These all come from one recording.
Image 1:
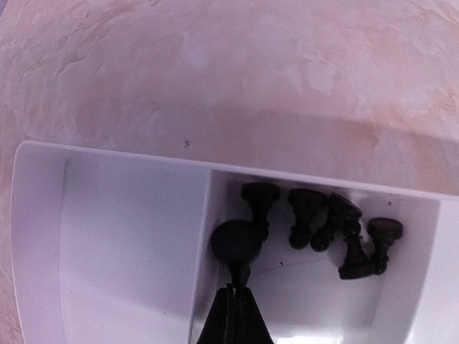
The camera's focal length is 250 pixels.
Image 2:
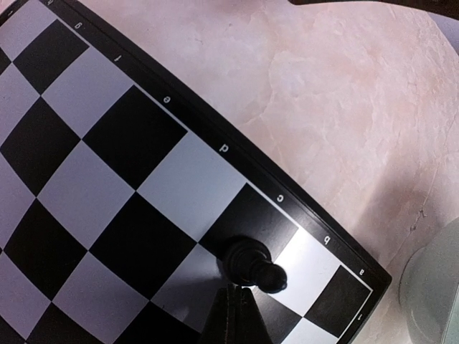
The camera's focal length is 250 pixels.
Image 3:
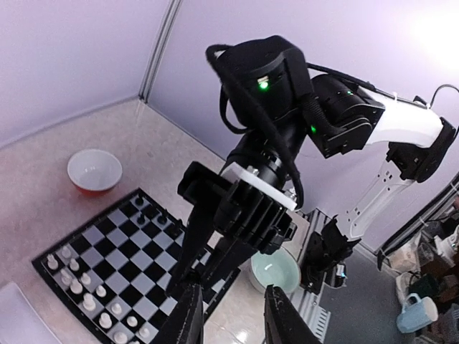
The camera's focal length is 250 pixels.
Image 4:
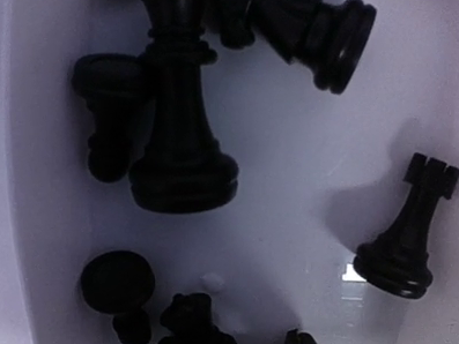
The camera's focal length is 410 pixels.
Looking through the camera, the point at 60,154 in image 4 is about 2.7 inches away.
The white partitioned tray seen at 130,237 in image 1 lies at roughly 4.7 inches from the camera.
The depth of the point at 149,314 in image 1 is 4.5 inches.
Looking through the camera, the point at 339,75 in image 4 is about 2.6 inches away.
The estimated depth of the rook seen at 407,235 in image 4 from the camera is 3.0 inches.
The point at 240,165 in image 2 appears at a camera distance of 4.1 inches.
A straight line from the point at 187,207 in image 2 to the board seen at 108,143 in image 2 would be 1.6 inches long.
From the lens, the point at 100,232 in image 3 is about 16.4 inches away.
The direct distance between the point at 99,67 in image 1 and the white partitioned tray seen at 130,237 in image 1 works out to 4.1 inches.
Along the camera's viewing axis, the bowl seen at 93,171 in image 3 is 19.9 inches out.
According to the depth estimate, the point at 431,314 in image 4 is 3.3 inches from the camera.
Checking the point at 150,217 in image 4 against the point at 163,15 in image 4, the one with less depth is the point at 163,15 in image 4.
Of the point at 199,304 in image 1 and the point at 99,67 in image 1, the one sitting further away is the point at 99,67 in image 1.
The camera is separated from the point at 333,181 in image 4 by 3.3 inches.
